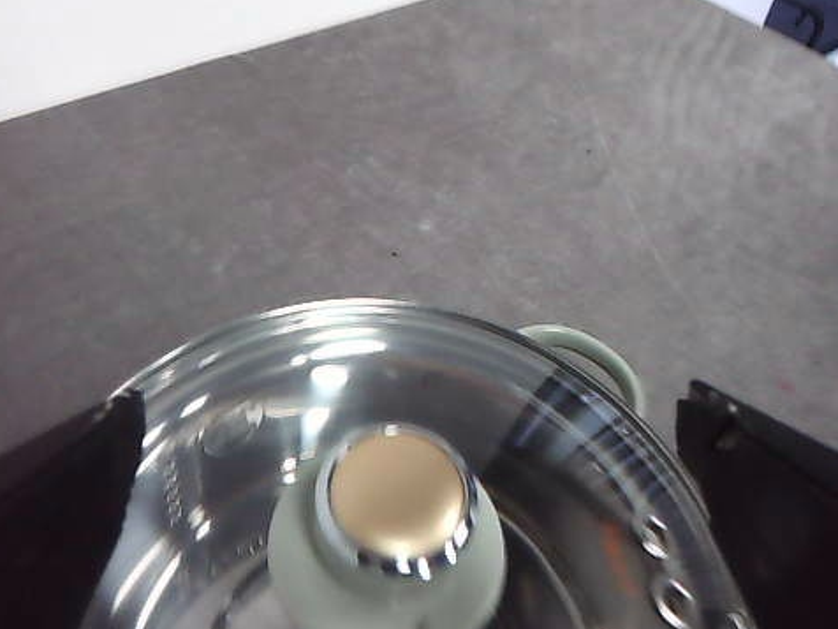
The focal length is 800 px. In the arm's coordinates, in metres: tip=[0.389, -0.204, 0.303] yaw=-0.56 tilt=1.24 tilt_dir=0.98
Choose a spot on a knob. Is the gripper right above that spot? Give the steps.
Knob: pixel (391, 541)
Going straight down, the gripper lands: below the image
Gap right in the image ≈ 0.002 m
Gap up in the image ≈ 0.032 m
Image right, in the arm's axes = (cos(yaw), sin(yaw)) = (cos(-0.56), sin(-0.56)) = (0.847, -0.531)
Image up, in the arm's axes = (-sin(yaw), cos(yaw)) = (0.531, 0.847)
Move = gap right × image right + gap up × image up = 0.002 × (0.847, -0.531) + 0.032 × (0.531, 0.847) = (0.019, 0.026) m
Target = tip + move = (0.389, -0.204) + (0.019, 0.026) = (0.408, -0.178) m
Length of the move = √(0.019² + 0.026²) = 0.032 m
Lined up (within 0.02 m)? 0.032 ≥ 0.02, so no
